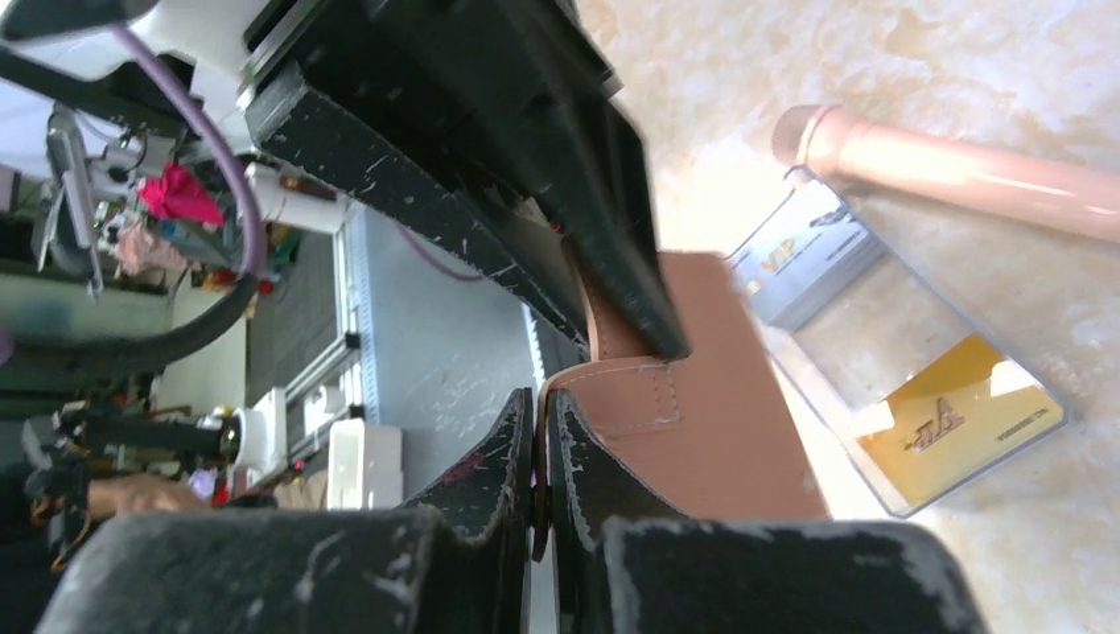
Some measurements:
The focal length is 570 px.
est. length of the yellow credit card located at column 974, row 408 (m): 0.087
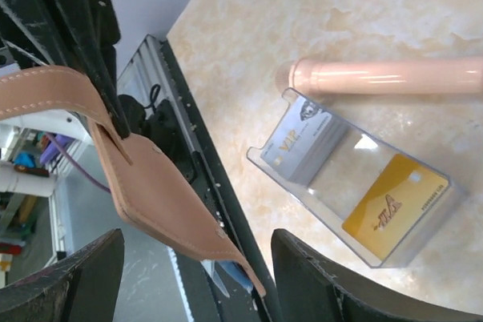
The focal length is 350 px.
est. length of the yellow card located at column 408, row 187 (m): 0.086
